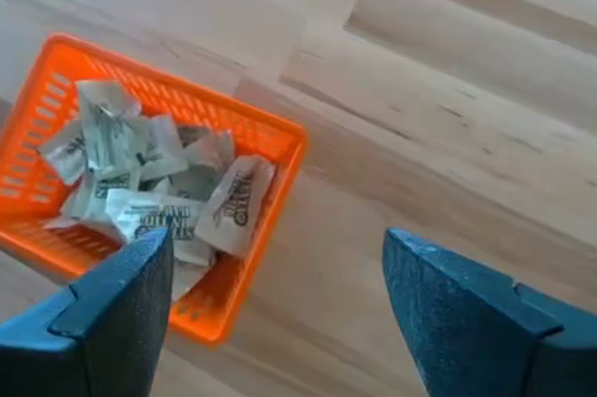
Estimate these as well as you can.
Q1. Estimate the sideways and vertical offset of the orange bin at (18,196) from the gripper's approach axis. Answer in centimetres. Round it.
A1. 14 cm to the left, 5 cm down

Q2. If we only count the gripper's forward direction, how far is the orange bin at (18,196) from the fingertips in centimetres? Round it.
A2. 14 cm

